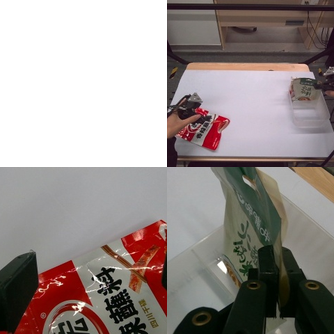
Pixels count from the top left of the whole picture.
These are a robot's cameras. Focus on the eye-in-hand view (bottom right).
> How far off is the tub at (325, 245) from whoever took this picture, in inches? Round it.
7 inches
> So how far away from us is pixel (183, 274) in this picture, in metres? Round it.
0.23 metres
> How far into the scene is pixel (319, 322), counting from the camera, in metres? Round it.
0.05 metres
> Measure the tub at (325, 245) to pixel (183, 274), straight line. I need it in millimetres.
187 millimetres
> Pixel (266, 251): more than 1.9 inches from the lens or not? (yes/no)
yes
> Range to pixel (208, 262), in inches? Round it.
10 inches
